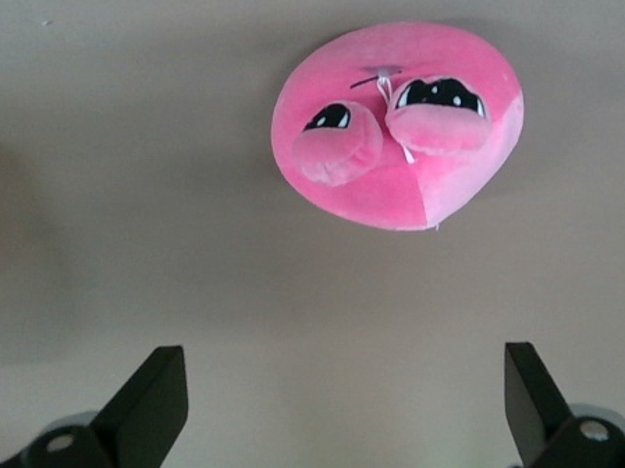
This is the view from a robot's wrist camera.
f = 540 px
<question>quick one: wrist camera frame, up or down for the fingers to point at the dark eye near (444, 91)
Tell me briefly.</question>
<answer>Direction: up.</answer>
<question>The dark eye near (444, 91) is to the right of the end effector, true?</question>
<answer>Yes.</answer>
<question>how far forward along the gripper's axis is the dark eye near (444, 91) relative to the finger tips
Measure in centimetres. Tell me briefly.</question>
<answer>15.3 cm ahead.</answer>
<question>In the gripper frame, where vertically is the toy near (398, 117) compared with the gripper's line of pointing in centimetres? Answer in a sentence.</question>
<answer>Move 6.5 cm up.</answer>
<question>would 30 cm of forward travel leave the gripper short of the toy near (398, 117)</question>
<answer>No.</answer>
<question>Looking at the image, is the toy near (398, 117) situated on the gripper's left or right? Tell me briefly.</question>
<answer>Looks like right.</answer>
